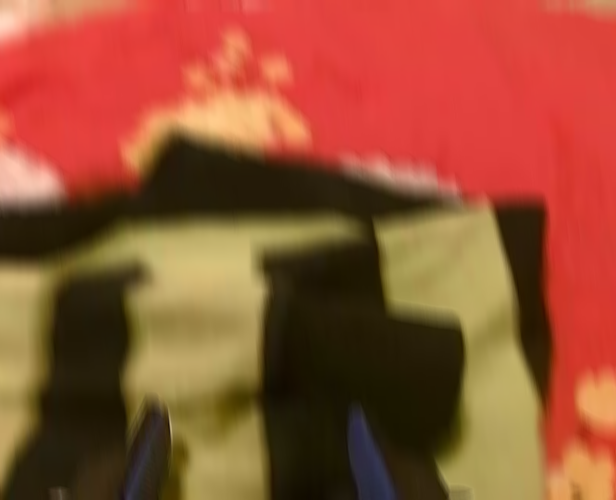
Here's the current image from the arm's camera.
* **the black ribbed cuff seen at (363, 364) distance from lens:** 12.0 cm.
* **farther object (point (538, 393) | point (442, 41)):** Point (442, 41).
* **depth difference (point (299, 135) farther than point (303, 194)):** 4.0 cm.
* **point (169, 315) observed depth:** 13.0 cm.
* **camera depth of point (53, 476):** 11.3 cm.
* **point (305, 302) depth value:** 12.5 cm.
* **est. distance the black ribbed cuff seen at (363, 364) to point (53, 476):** 9.5 cm.
